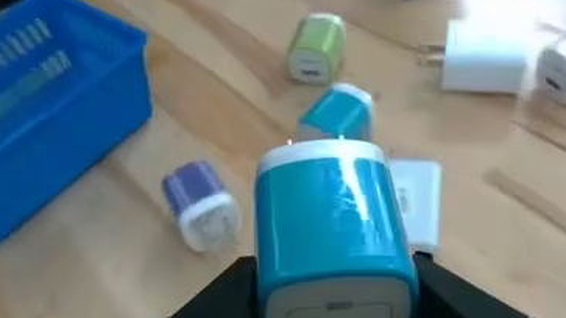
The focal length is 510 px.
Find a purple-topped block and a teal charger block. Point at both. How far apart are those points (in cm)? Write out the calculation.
Purple-topped block: pixel (191, 184), depth ≈ 25.2 cm
Teal charger block: pixel (336, 264), depth ≈ 8.7 cm
Offset across the image ≈ 6.1 cm
Depth offset = 25.2 - 8.7 = 16.5 cm
Total distance = √(offset across the image² + depth offset²) = √(6.1² + 16.5²) = 17.6 cm
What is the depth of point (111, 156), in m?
0.314
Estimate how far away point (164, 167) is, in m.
0.302
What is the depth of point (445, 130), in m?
0.287
